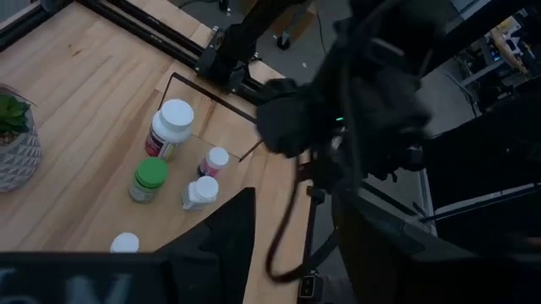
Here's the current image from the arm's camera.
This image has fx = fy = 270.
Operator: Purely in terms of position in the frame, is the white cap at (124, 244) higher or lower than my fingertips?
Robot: Lower
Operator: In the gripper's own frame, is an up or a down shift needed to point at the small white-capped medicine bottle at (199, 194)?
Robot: down
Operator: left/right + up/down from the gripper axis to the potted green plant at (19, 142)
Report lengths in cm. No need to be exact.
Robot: 34 to the left, 5 down
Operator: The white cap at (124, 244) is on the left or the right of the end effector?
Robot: left
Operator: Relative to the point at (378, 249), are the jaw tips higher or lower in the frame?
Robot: Higher
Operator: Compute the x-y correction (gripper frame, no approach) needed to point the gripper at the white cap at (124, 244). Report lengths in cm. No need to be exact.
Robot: 22 to the left, 19 down
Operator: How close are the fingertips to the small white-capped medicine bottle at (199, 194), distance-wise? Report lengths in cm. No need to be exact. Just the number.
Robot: 37
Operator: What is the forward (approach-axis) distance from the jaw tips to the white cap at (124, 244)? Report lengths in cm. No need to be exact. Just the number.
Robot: 21
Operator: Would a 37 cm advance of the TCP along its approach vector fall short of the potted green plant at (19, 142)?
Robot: No
